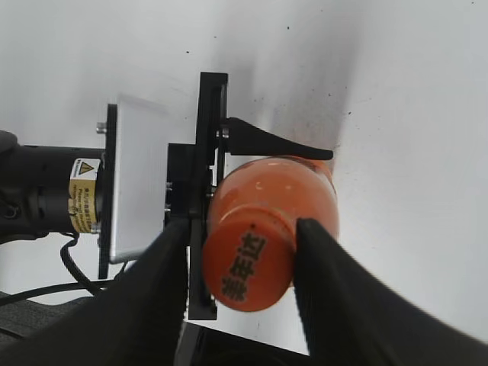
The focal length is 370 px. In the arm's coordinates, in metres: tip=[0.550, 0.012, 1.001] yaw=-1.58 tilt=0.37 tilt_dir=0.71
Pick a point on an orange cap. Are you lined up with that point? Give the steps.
Orange cap: pixel (249, 248)
Where the gripper would land: (242, 247)
Offset right in the image ≈ 0.004 m
Offset up in the image ≈ 0.003 m
Image right, in the arm's axes = (cos(yaw), sin(yaw)) = (cos(-1.58), sin(-1.58)) = (-0.009, -1.000)
Image up, in the arm's axes = (-sin(yaw), cos(yaw)) = (1.000, -0.009)
Move = offset right * image right + offset up * image up = 0.004 * (-0.009, -1.000) + 0.003 * (1.000, -0.009) = (0.003, -0.004) m
Goal = tip + move = (0.550, 0.012) + (0.003, -0.004) = (0.553, 0.008) m
Distance to move = sqrt(0.003^2 + (-0.004)^2) = 0.005 m
Lined up (within 0.02 m)? 0.005 < 0.02, so yes
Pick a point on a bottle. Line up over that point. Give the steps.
Bottle: pixel (263, 234)
Where the gripper would land: (242, 247)
Offset right in the image ≈ 0.008 m
Offset up in the image ≈ 0.007 m
Image right, in the arm's axes = (cos(yaw), sin(yaw)) = (cos(-1.58), sin(-1.58)) = (-0.009, -1.000)
Image up, in the arm's axes = (-sin(yaw), cos(yaw)) = (1.000, -0.009)
Move = offset right * image right + offset up * image up = 0.008 * (-0.009, -1.000) + 0.007 * (1.000, -0.009) = (0.007, -0.008) m
Goal = tip + move = (0.550, 0.012) + (0.007, -0.008) = (0.557, 0.004) m
Distance to move = sqrt(0.007^2 + (-0.008)^2) = 0.011 m
Lined up already (within 0.02 m)? 0.011 < 0.02, so yes
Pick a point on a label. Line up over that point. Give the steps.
Label: pixel (81, 210)
Where the gripper would land: (242, 247)
Offset right in the image ≈ -0.113 m
Offset up in the image ≈ -0.014 m, after correcting for the viewing angle (in raw pixels, the point is above the landing spot)
Image right, in the arm's axes = (cos(yaw), sin(yaw)) = (cos(-1.58), sin(-1.58)) = (-0.009, -1.000)
Image up, in the arm's axes = (-sin(yaw), cos(yaw)) = (1.000, -0.009)
Move = offset right * image right + offset up * image up = -0.113 * (-0.009, -1.000) + (-0.014) * (1.000, -0.009) = (-0.013, 0.113) m
Goal = tip + move = (0.550, 0.012) + (-0.013, 0.113) = (0.537, 0.125) m
Distance to move = sqrt((-0.013)^2 + 0.113^2) = 0.114 m
Lined up already (within 0.02 m)? 0.114 >= 0.02, so no
